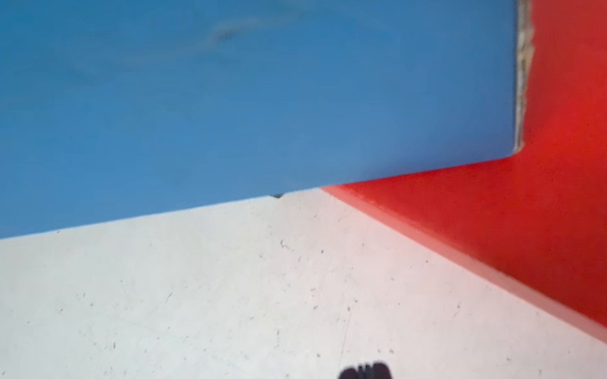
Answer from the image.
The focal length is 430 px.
In this picture, how far from the camera is pixel 224,300 (meters)? Return JSON.
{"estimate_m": 0.283}
Range to pixel 527,287 (meters)? Return JSON.
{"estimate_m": 0.103}
I'm trying to figure out if pixel 11,285 or pixel 195,364 is closer to the camera. Which? Return JSON.
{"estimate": "pixel 195,364"}
How far away does pixel 568,165 sit from the point where this was shot (meters)? Return JSON.
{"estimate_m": 0.103}
